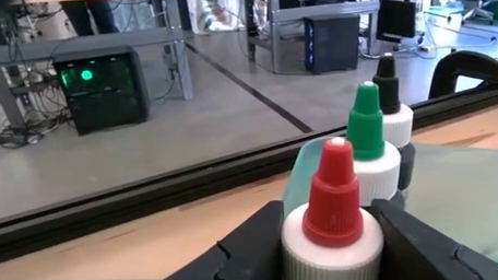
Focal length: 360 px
Can you tell whether the red cap at (331, 191) is farther from the camera or closer to it than the green-capped bottle?

Closer

With the red cap at (331, 191) as the fixed target, is the green-capped bottle moved down or up in the image?

Down

With the gripper held fixed, is a leftward move what the green-capped bottle needs to line up with it? Yes or no?

Yes

